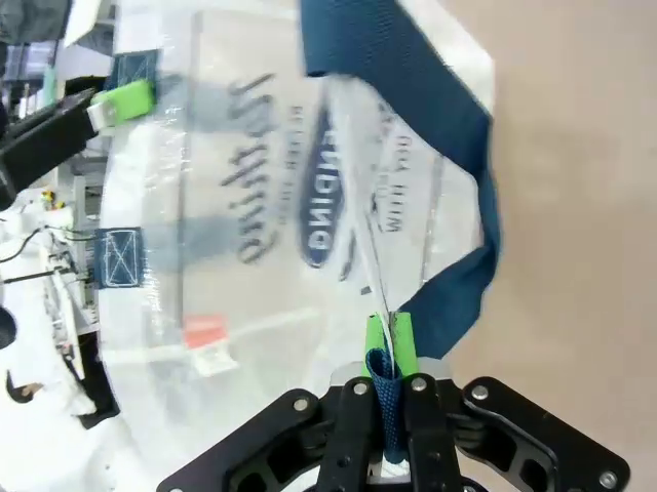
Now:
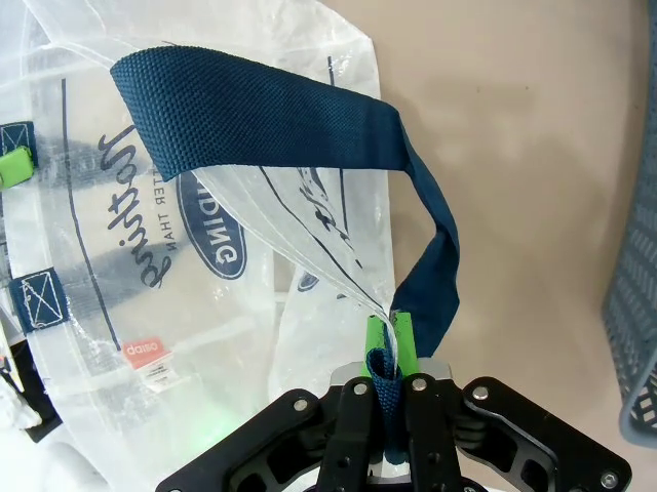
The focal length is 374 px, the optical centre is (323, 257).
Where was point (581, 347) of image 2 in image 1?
[600, 374]
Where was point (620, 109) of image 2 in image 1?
[640, 158]
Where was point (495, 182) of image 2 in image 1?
[530, 224]
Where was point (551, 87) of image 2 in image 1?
[580, 141]
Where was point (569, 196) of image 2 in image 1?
[592, 237]
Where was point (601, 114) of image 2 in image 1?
[622, 163]
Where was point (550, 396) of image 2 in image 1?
[571, 418]
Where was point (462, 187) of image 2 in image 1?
[503, 227]
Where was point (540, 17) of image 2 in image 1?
[572, 78]
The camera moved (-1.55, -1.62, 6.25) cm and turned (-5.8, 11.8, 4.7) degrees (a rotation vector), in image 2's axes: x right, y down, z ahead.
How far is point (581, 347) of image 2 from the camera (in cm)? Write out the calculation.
In image 1: (600, 374)
Lens distortion: too large to triangulate
Depth by eye ≈ 24.8 cm
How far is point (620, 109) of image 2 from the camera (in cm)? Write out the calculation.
In image 1: (640, 158)
Lens distortion: too large to triangulate
Depth by eye ≈ 20.0 cm
